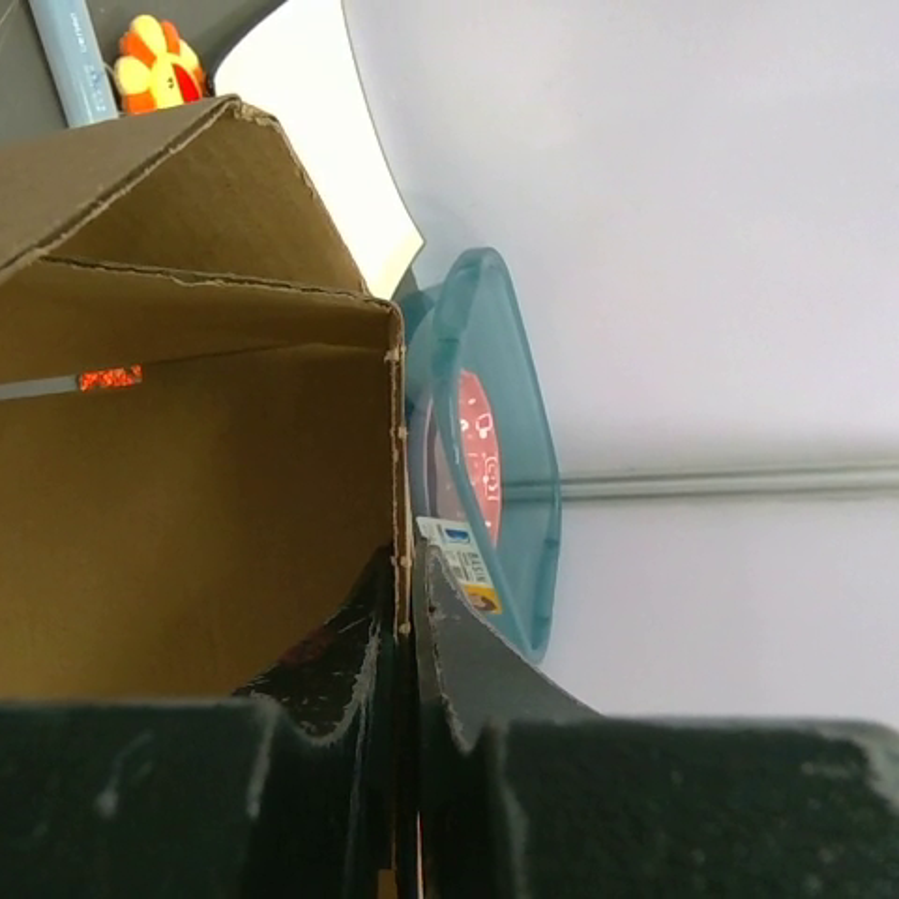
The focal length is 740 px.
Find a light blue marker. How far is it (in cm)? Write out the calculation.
Position in the image: (75, 70)
Edge pixels: (50, 66), (100, 51)
Span in the image = sqrt((100 - 50)**2 + (66 - 51)**2) = 52 px
Physical span ~ 2.1 cm
Depth = focal length * physical span / span in the image = 740 * 2.1 / 52 = 29.9 cm
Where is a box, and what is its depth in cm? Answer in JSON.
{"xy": [133, 542], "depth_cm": 16.9}
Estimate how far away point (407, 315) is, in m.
0.59
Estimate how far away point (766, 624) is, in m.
0.68
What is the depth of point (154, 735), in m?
0.03
